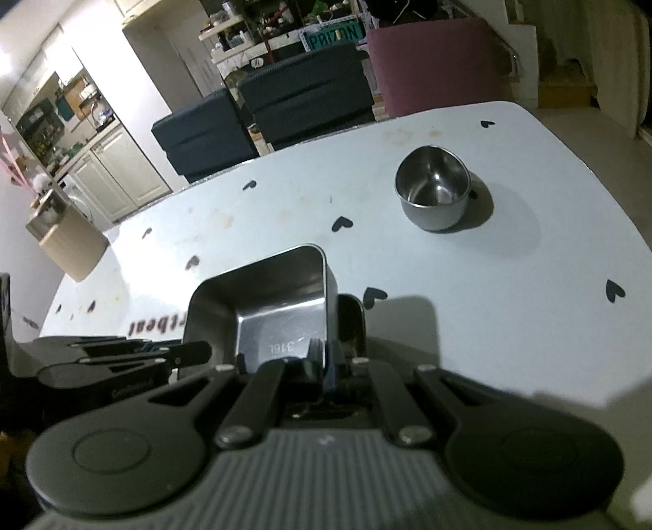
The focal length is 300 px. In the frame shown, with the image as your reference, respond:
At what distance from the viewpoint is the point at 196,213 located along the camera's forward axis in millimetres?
526

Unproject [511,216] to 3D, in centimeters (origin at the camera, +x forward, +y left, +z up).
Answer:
(29.4, -21.1, 7.0)

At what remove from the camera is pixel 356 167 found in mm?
436

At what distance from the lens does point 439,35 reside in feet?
3.779

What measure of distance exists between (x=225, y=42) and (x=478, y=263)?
2089 millimetres

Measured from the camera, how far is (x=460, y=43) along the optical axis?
46.15 inches

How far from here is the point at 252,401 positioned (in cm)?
7.0

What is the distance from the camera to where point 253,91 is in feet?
2.546

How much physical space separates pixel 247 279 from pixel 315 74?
2.677 ft

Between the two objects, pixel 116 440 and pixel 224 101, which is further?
pixel 224 101

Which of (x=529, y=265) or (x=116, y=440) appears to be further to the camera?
(x=529, y=265)

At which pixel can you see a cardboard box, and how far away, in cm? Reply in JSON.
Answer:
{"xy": [65, 241], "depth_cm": 50.4}

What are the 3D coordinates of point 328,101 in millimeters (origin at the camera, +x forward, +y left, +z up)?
(828, -9, 545)

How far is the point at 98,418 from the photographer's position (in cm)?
5.0

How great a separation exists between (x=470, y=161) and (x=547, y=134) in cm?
16.7

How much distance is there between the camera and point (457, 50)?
120.7cm

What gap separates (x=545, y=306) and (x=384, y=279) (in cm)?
16.6
